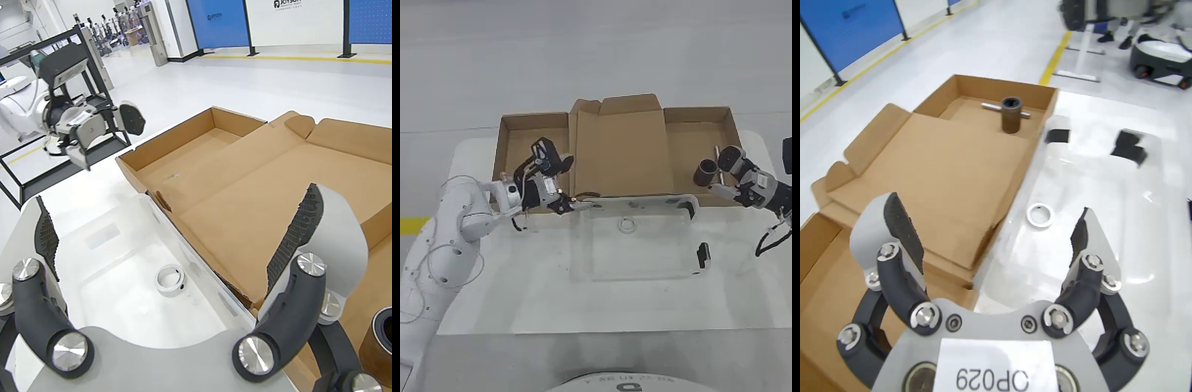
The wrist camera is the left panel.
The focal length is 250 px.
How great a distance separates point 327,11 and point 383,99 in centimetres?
155.2

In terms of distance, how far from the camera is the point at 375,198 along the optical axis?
14.31 inches

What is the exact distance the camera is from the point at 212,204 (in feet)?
1.498

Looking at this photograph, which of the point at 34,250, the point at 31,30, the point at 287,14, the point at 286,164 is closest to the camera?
the point at 34,250

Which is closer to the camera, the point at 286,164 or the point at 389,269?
the point at 389,269

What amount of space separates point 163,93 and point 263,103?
1.595 meters

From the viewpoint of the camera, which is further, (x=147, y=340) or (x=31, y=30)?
(x=31, y=30)

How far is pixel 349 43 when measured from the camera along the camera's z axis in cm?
277.1

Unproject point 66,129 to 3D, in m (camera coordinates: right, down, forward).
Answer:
(-0.204, -0.099, 0.371)

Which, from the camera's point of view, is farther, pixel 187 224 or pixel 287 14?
pixel 287 14

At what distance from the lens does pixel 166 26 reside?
434.8cm

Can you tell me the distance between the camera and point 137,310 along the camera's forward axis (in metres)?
0.387

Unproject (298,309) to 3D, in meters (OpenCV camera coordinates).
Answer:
(0.026, 0.030, 0.071)

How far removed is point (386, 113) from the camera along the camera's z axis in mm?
1794

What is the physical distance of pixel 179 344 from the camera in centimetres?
33.9

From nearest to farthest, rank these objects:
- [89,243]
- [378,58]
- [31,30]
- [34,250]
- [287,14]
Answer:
[34,250]
[89,243]
[378,58]
[287,14]
[31,30]

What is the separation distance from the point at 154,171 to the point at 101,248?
27.3 cm

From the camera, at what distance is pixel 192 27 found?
4.392m

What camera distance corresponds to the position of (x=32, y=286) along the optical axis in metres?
0.073

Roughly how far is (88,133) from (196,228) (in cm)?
22.7

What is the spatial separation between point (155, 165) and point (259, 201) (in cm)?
35.1

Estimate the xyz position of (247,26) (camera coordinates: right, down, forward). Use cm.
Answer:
(73.0, -246.3, 361.2)

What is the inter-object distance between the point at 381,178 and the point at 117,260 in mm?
453
